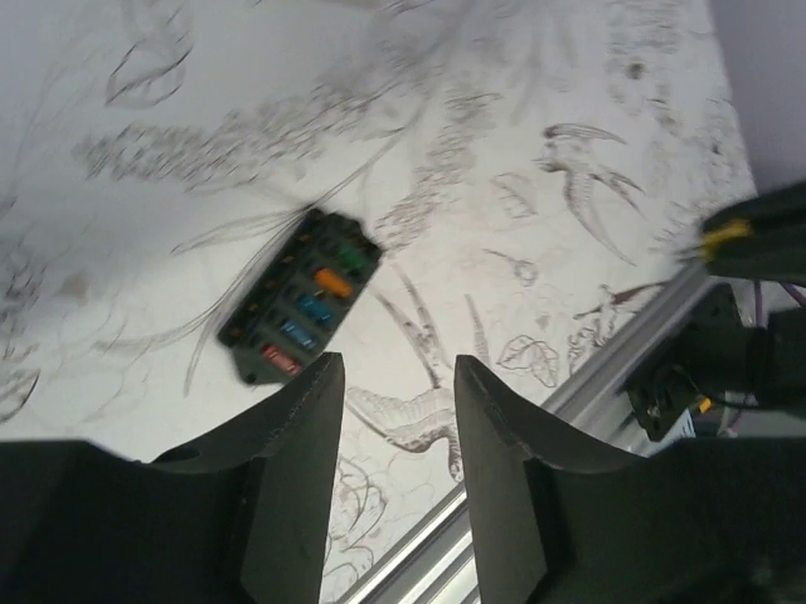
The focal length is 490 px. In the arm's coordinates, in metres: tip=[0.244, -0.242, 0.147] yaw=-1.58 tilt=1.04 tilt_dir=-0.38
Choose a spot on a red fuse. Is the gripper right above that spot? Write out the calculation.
Red fuse: at (272, 352)
Where the gripper would land: (276, 350)
Gap right in the image ≈ -0.002 m
Gap up in the image ≈ -0.001 m
Image right, in the arm's axes = (cos(yaw), sin(yaw)) = (cos(-1.58), sin(-1.58)) = (-0.009, -1.000)
Image up, in the arm's axes = (-sin(yaw), cos(yaw)) = (1.000, -0.009)
Move = gap right × image right + gap up × image up = -0.002 × (-0.009, -1.000) + (-0.001) × (1.000, -0.009) = (-0.001, 0.002) m
New position = tip + move = (0.244, -0.242) + (-0.001, 0.002) = (0.243, -0.240) m
Length of the move = √((-0.001)² + 0.002²) = 0.002 m
Lined up (within 0.02 m)? 0.002 < 0.02, so yes
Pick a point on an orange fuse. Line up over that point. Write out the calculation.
Orange fuse: at (325, 277)
Where the gripper would land: (276, 350)
Gap right in the image ≈ 0.024 m
Gap up in the image ≈ 0.037 m
Image right, in the arm's axes = (cos(yaw), sin(yaw)) = (cos(-1.58), sin(-1.58)) = (-0.009, -1.000)
Image up, in the arm's axes = (-sin(yaw), cos(yaw)) = (1.000, -0.009)
Move = gap right × image right + gap up × image up = 0.024 × (-0.009, -1.000) + 0.037 × (1.000, -0.009) = (0.037, -0.024) m
New position = tip + move = (0.244, -0.242) + (0.037, -0.024) = (0.281, -0.266) m
Length of the move = √(0.037² + (-0.024)²) = 0.044 m
Already lined up (within 0.02 m)? 0.044 ≥ 0.02, so no
